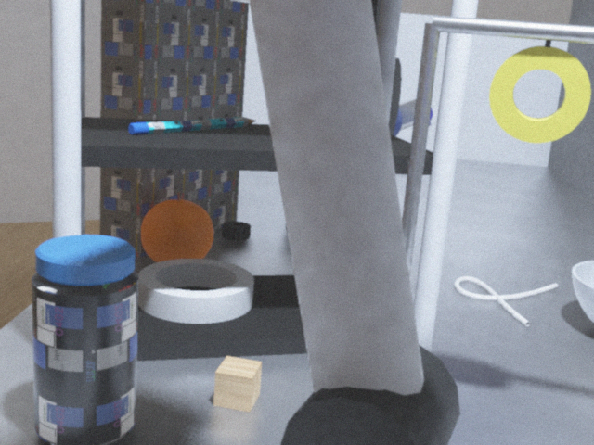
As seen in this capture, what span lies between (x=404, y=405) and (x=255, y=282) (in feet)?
1.446

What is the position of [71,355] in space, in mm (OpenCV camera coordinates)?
(-136, 80, 435)

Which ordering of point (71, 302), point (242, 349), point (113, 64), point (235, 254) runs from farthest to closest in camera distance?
point (235, 254)
point (113, 64)
point (242, 349)
point (71, 302)

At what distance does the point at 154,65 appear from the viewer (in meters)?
0.793

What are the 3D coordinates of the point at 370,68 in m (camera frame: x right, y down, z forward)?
(0.030, -0.064, 0.297)

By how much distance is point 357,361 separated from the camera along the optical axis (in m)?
0.308

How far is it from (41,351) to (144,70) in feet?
1.368

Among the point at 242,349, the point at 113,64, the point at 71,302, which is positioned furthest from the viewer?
the point at 113,64

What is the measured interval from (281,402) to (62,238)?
20.0cm

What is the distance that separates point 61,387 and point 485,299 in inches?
19.27

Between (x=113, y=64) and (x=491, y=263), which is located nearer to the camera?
(x=113, y=64)

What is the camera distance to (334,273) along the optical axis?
30.2cm

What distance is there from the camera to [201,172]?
3.002 ft

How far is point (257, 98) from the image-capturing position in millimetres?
1711

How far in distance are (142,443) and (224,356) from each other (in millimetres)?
140

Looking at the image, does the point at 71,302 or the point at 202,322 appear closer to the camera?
the point at 71,302

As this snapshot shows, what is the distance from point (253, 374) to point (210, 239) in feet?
0.991

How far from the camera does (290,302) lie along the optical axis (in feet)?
2.266

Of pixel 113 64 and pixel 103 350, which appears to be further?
pixel 113 64

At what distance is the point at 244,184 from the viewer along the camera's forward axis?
4.142 ft

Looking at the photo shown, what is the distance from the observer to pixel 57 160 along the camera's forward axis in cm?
51.8

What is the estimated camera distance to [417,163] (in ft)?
1.588

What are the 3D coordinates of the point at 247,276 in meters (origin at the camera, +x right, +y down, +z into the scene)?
(-0.047, 0.051, 0.681)
